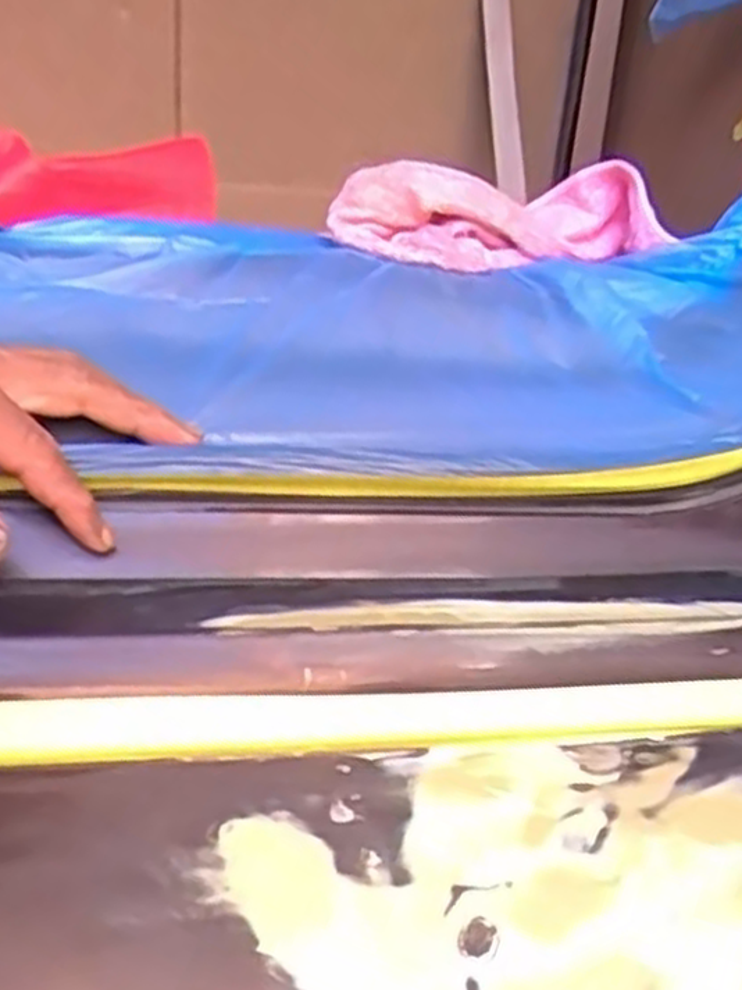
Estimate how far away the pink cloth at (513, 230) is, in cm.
71.3
